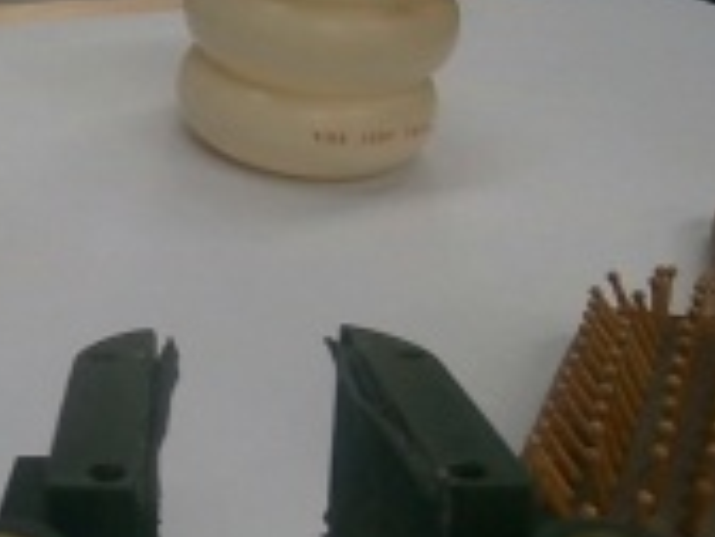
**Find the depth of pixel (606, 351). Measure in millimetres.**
243mm

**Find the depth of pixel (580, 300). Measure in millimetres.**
321mm

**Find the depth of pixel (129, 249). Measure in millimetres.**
294mm

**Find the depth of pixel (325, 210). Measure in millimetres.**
343mm

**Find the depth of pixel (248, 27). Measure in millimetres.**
329mm

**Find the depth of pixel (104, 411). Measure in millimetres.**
83mm

